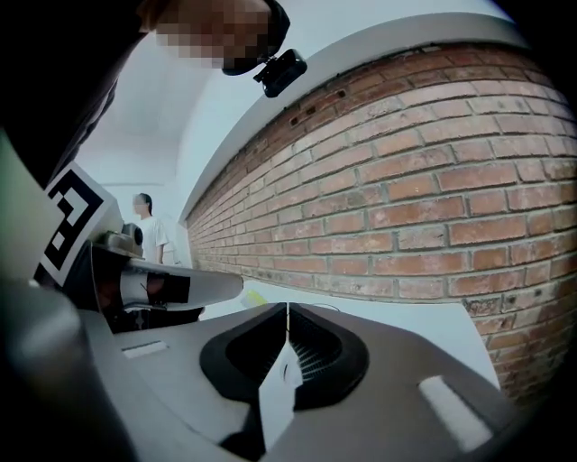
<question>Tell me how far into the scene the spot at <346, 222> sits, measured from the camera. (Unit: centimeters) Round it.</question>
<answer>34 centimetres.</answer>
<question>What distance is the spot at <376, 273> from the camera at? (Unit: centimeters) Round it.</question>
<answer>30 centimetres.</answer>
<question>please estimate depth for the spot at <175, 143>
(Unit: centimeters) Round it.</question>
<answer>188 centimetres.</answer>
